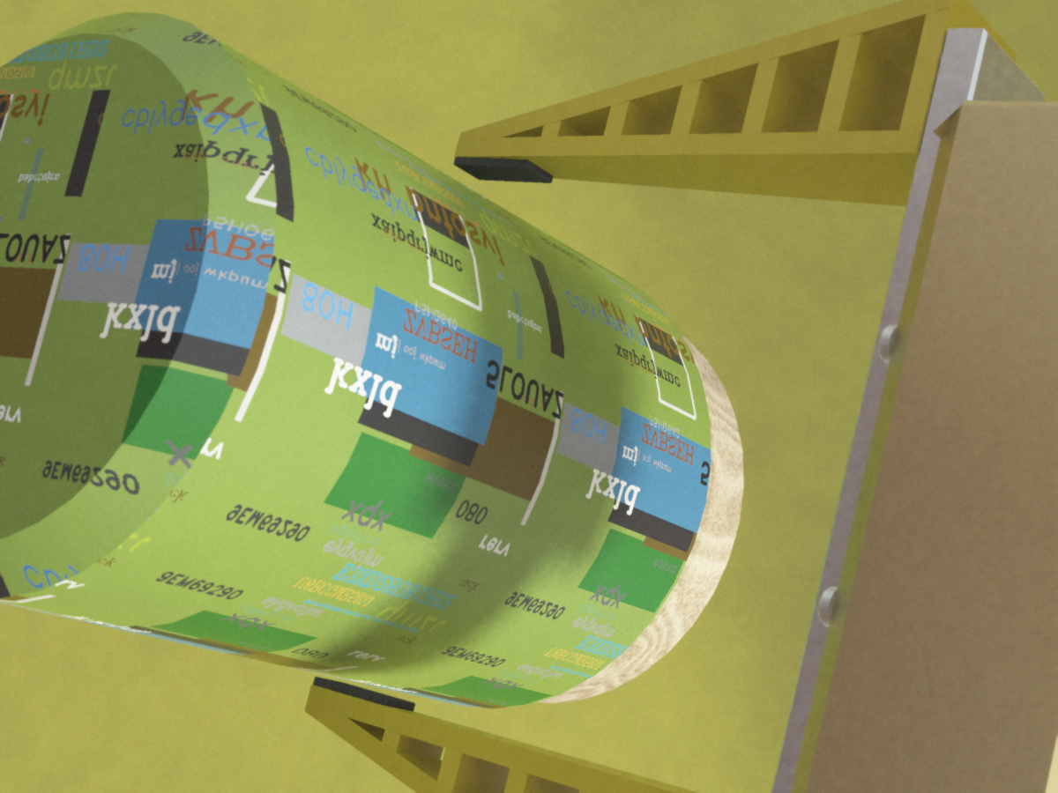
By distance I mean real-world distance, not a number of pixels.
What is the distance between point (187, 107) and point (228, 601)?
69 millimetres

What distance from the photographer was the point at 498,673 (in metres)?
0.306

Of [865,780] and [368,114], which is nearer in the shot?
[865,780]

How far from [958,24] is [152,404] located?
0.389 ft

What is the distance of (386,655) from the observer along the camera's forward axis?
0.943 ft

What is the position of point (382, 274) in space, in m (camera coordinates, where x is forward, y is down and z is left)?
(0.249, -0.017, 0.020)

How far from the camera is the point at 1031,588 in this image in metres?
0.205

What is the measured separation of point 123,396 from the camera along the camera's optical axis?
0.231 metres

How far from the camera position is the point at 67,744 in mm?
1426

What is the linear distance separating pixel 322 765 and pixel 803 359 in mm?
520

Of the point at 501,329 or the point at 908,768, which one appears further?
the point at 501,329

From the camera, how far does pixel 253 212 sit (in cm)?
23.2

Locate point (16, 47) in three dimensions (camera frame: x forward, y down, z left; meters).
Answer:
(1.612, -0.309, 0.454)

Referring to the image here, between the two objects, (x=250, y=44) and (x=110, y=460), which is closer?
(x=110, y=460)

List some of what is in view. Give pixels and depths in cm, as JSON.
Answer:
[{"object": "jar", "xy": [330, 393], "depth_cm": 24.1}]

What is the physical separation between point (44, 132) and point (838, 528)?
0.123m

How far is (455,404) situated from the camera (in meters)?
0.261

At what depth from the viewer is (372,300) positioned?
24.6 cm
